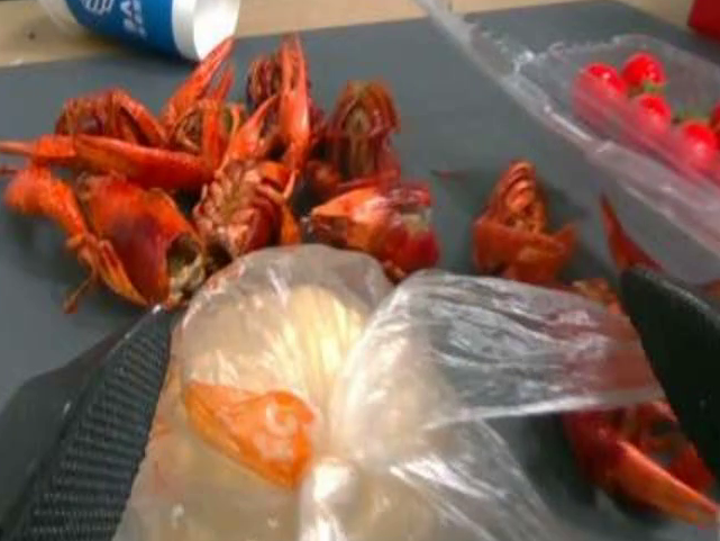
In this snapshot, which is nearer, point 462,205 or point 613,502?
point 613,502

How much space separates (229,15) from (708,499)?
32.2 centimetres

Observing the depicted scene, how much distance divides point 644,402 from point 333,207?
10.8cm

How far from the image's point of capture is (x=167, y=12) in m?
0.32

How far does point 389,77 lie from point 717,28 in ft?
1.08

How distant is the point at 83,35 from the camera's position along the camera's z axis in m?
0.38

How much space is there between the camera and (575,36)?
1.517 ft

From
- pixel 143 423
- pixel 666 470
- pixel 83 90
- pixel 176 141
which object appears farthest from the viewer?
pixel 83 90

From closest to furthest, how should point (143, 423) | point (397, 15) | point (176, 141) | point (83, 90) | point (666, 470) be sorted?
point (143, 423)
point (666, 470)
point (176, 141)
point (83, 90)
point (397, 15)

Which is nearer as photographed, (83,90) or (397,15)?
(83,90)

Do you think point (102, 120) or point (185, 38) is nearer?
point (102, 120)

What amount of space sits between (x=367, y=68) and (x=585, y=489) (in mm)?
265

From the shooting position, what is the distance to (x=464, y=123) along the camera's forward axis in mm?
322

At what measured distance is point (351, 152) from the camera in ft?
0.80

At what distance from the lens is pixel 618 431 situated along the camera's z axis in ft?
0.50

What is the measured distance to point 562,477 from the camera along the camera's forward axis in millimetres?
165

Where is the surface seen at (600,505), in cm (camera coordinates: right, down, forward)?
(6.9, 5.1, 15.9)

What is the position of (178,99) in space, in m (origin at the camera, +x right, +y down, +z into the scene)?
(-0.094, -0.066, 0.277)

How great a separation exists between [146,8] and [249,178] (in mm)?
175

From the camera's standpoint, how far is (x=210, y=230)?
19.0 centimetres

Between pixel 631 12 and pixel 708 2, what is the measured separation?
6.2cm

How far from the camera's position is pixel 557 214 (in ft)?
0.83

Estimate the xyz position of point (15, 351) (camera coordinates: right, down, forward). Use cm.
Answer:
(-11.7, 2.0, 18.1)
